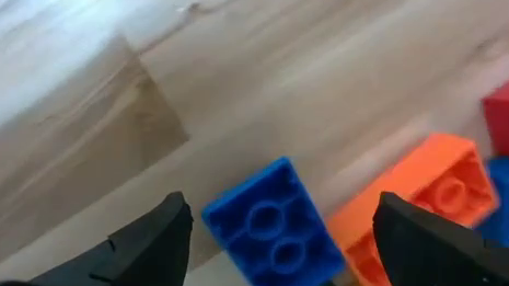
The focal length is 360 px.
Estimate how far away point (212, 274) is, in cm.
13.7
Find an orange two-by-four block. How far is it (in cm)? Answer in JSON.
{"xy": [438, 179], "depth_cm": 13.2}
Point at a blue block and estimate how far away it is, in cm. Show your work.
Pixel: (263, 221)
Edge pixels: (236, 263), (316, 212)
Span in pixels = √((316 - 236)² + (263 - 212)²) = 95 px
Physical span ≈ 3.1 cm
Distance = focal length × physical span / span in pixels = 360 × 3.1 / 95 = 11.7 cm
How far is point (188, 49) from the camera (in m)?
0.114
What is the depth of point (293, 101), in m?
0.129
